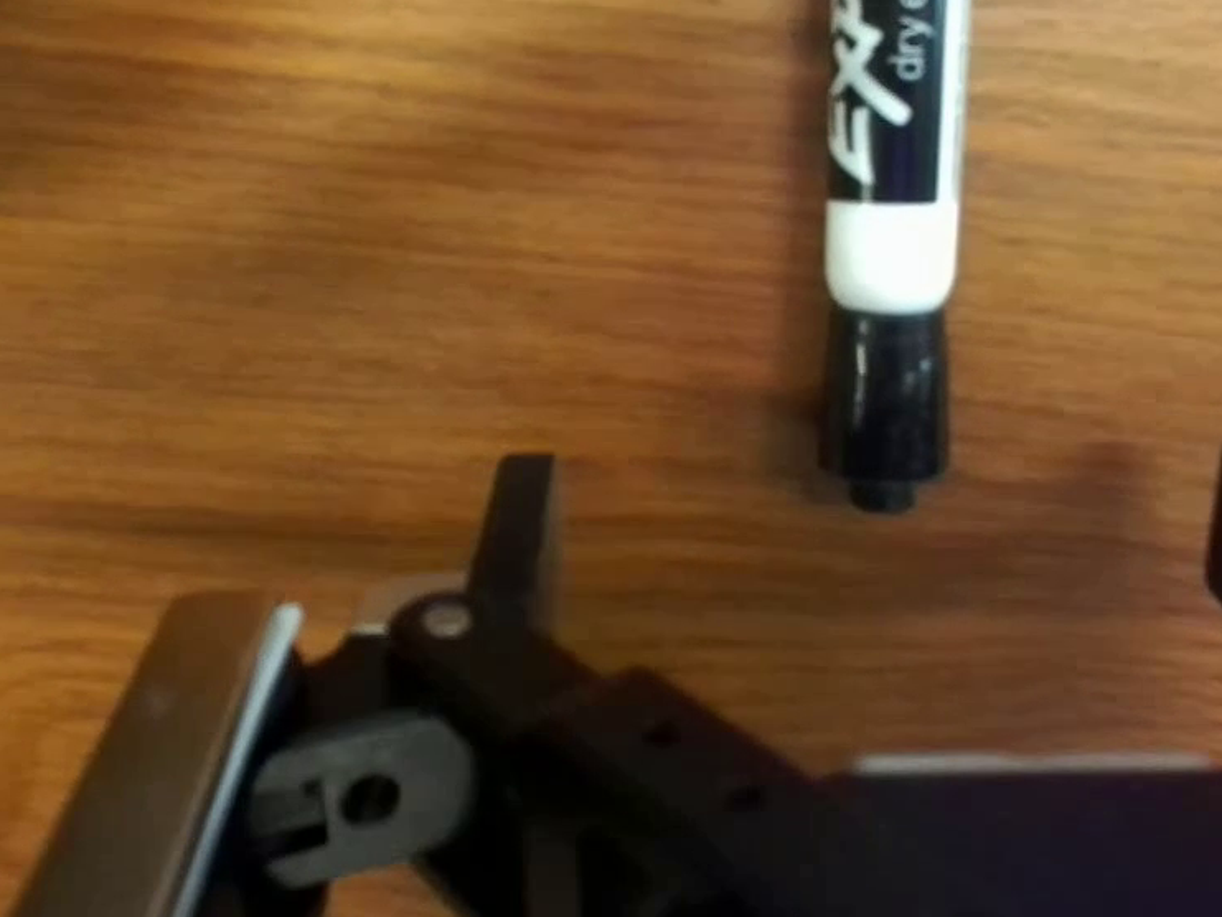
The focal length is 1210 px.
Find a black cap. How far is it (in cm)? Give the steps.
Pixel: (883, 413)
Edges: (880, 512), (890, 316)
Apparent size = sqrt((890 - 880)^2 + (512 - 316)^2) = 196 px
Actual size: about 2.9 cm
Depth = focal length * actual size / apparent size = 1210 * 2.9 / 196 = 17.9 cm
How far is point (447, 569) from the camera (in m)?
0.188
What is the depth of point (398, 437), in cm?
18.3
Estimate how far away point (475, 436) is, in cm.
18.3
